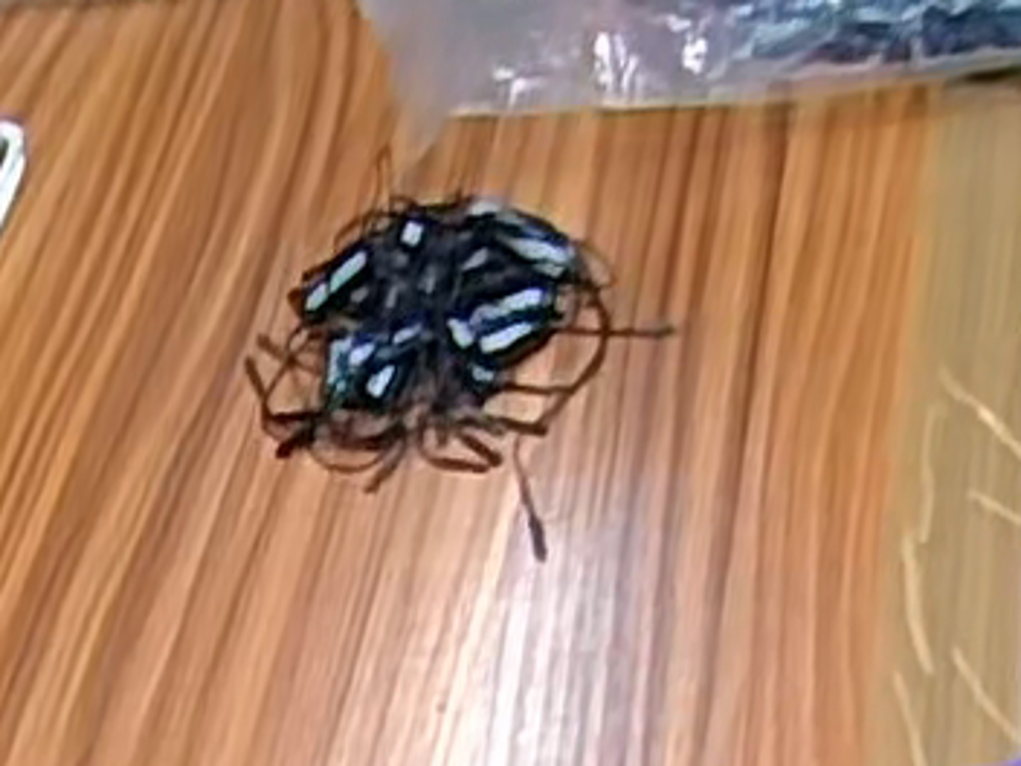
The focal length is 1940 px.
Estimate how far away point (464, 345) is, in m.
0.54
